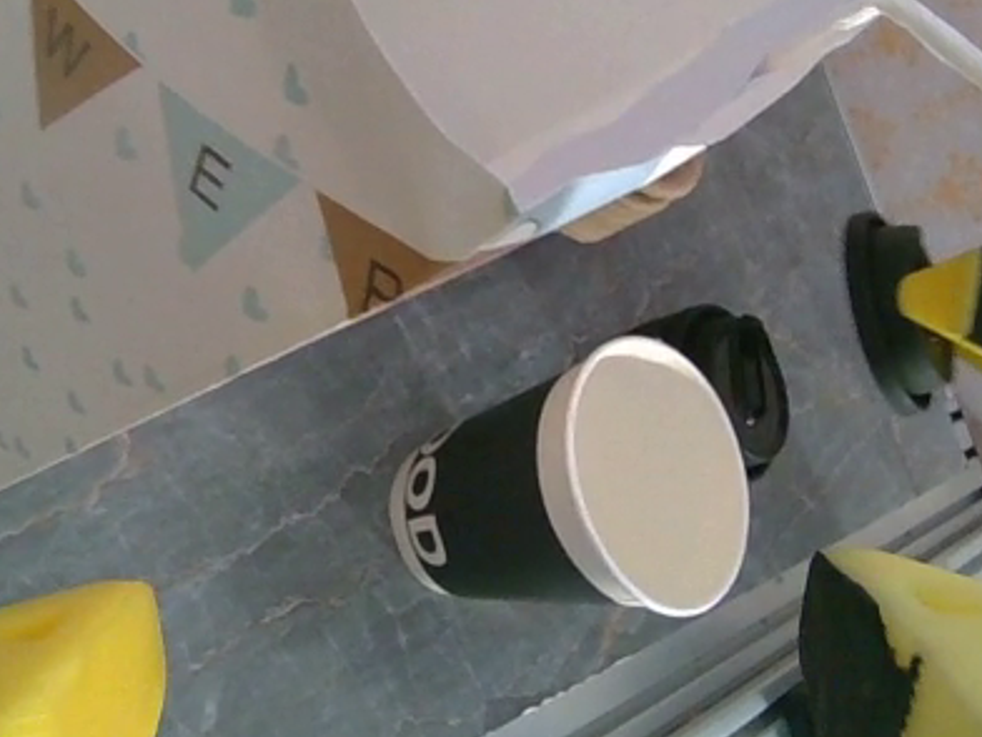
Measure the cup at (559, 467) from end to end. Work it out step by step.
Physical span ≈ 12.1 cm
Edges: (412, 454), (744, 484)
Span in the image = sqrt((744 - 412)^2 + (484 - 454)^2) = 333 px
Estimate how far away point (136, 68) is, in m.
0.092
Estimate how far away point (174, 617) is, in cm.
30.8
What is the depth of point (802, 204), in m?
0.681
